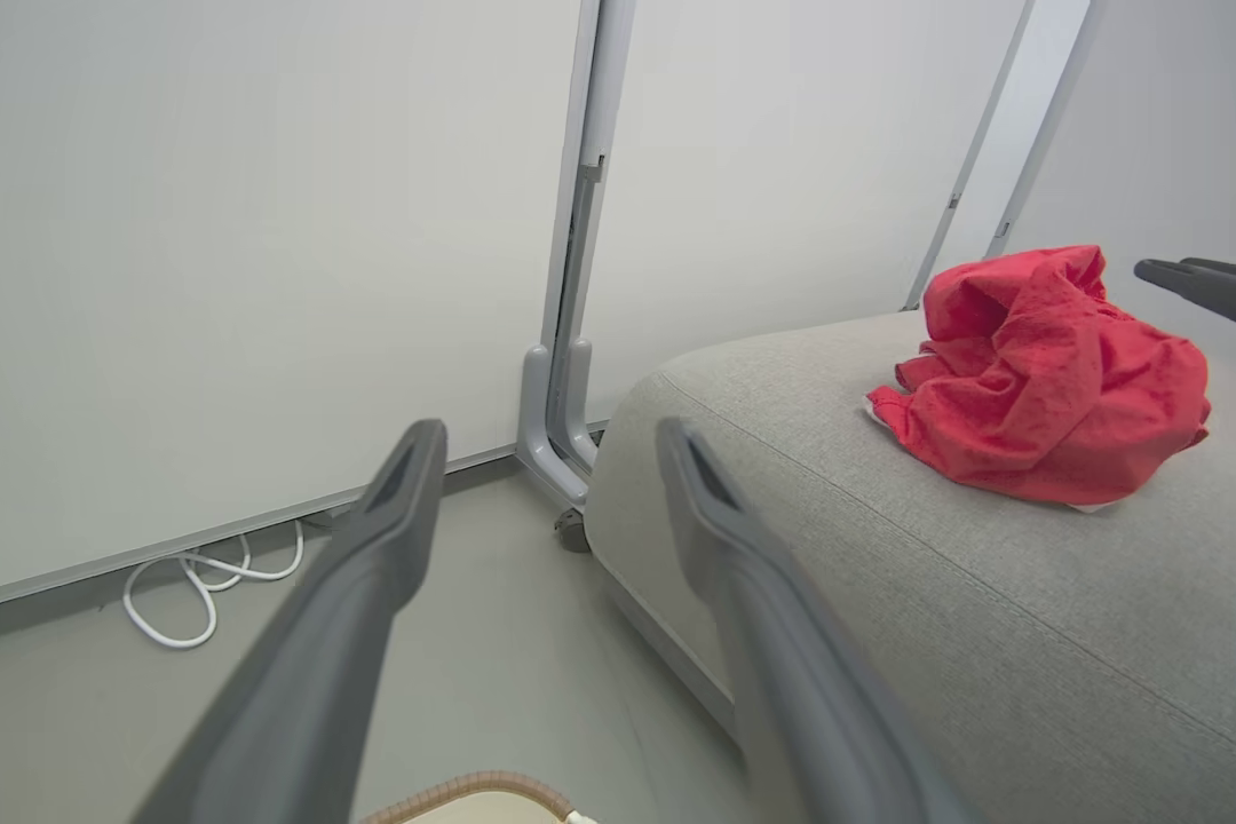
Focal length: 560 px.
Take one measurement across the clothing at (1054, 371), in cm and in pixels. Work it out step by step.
Physical span ~ 16.1 cm
Edge pixels: (946, 478), (1119, 309)
Span in pixels = sqrt((1119 - 946)**2 + (478 - 309)**2) = 242 px
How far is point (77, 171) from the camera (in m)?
0.429
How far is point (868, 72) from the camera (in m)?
0.940
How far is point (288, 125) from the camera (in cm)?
50.4
